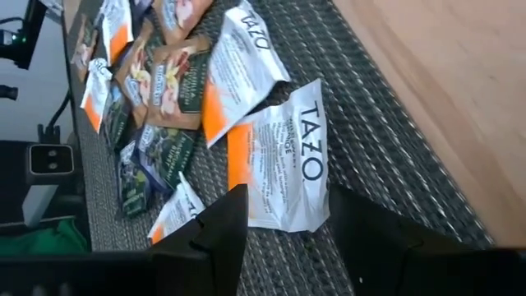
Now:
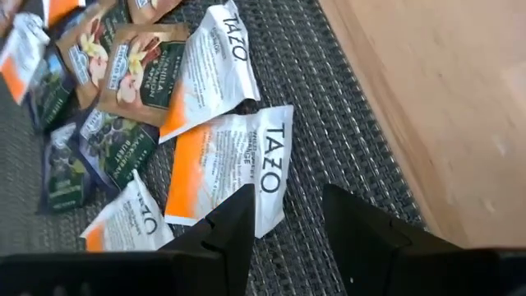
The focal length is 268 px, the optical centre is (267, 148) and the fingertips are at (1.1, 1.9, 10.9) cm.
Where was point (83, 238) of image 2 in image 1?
[150, 238]
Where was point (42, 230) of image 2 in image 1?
[122, 234]
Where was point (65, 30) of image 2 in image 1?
[121, 64]
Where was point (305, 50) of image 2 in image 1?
[311, 32]
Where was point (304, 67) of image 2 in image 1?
[312, 48]
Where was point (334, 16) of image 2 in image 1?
out of view
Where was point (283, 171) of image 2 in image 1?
[323, 154]
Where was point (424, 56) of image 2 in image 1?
out of view
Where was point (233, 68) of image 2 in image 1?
[258, 58]
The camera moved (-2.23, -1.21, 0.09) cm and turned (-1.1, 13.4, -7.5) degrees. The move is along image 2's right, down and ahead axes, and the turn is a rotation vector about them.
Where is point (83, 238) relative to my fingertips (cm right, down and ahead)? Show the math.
In image 1: (150, 238)
Lens distortion: small
Corrected for the turn = (150, 238) rotated by (1.1, -13.4, 7.5) degrees = (54, 223)
Disparity in x = 54 - 83 = -29 px
Pixels from centre = 54 - 267 = -213 px
Depth = (focal length * move right - pixels from centre * move ahead) / disparity = (268 * (-2.23) - (-213) * 0.09) / (-29) = (-597.64 - (-19.17)) / (-29) = -578.47 / (-29) = 19.9 cm
Right of the camera ~ -13.9 cm
Down from the camera ~ 6.9 cm
Offset = (right, down, depth) - fingertips = (-13.9, 6.9, 19.9) - (1.1, 1.9, 10.9) = (-15.0, 5.0, 9.0) cm
Between the fingers? no
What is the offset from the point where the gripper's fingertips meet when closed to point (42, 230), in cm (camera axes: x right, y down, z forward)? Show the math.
In image 1: (122, 234)
Lens distortion: small
Corrected for the turn = (122, 234) rotated by (1.1, -13.4, 7.5) degrees = (16, 216)
Disparity in x = 16 - 42 = -26 px
Pixels from centre = 16 - 267 = -251 px
Depth = (focal length * move right - pixels from centre * move ahead) / disparity = (268 * (-2.23) - (-251) * 0.09) / (-26) = (-597.64 - (-22.59)) / (-26) = -575.05 / (-26) = 22.1 cm
Right of the camera ~ -18.9 cm
Down from the camera ~ 6.9 cm
Offset = (right, down, depth) - fingertips = (-18.9, 6.9, 22.1) - (1.1, 1.9, 10.9) = (-20.0, 5.0, 11.2) cm
Between the fingers? no
